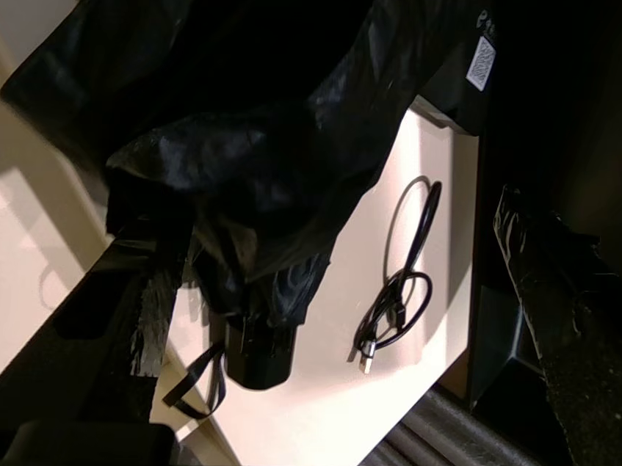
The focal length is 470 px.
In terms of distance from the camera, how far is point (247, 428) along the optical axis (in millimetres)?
322

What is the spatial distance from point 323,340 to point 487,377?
51.4 cm

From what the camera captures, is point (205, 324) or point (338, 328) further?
point (338, 328)

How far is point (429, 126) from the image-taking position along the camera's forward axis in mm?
338

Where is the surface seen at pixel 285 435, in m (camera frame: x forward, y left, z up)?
(0.361, 0.020, -0.155)

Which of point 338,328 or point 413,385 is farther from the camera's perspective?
point 413,385

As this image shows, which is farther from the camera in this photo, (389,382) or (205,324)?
(389,382)

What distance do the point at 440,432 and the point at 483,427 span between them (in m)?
0.068

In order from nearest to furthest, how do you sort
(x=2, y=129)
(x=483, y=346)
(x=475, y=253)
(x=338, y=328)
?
1. (x=2, y=129)
2. (x=338, y=328)
3. (x=475, y=253)
4. (x=483, y=346)

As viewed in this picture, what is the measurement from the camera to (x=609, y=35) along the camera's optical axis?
0.381 meters

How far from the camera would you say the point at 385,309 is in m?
0.393

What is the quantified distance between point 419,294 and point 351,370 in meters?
0.092

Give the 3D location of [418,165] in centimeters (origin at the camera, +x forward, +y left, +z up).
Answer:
(34.6, -7.9, 4.9)

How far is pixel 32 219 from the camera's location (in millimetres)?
290

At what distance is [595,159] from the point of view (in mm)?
441

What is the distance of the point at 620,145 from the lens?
41.8 cm

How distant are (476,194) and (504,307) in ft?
0.971

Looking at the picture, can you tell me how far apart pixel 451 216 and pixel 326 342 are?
158mm

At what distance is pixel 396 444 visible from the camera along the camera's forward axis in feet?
2.463

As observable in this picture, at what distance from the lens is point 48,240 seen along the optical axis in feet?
0.987

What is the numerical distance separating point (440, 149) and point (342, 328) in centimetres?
15.6

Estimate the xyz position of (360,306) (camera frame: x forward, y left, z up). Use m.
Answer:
(0.365, -0.038, -0.056)

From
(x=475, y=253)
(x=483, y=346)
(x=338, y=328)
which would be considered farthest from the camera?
(x=483, y=346)
